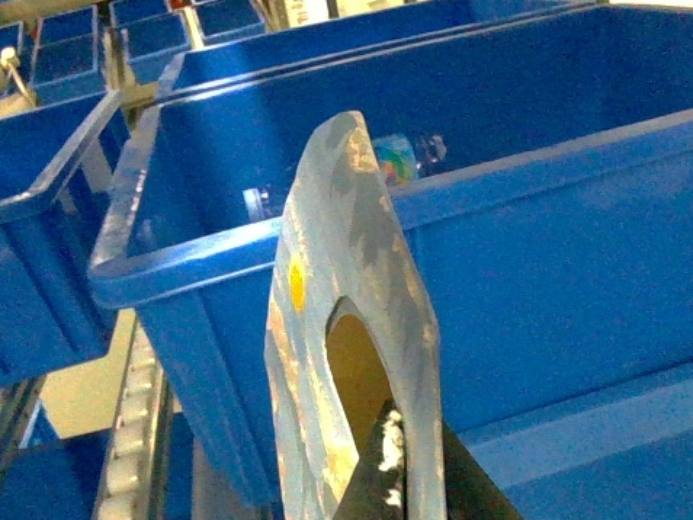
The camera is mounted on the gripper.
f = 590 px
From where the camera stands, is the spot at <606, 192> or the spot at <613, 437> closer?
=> the spot at <606, 192>
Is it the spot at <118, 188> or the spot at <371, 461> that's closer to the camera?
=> the spot at <371, 461>
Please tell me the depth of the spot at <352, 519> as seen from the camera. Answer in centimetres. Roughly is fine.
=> 7 cm
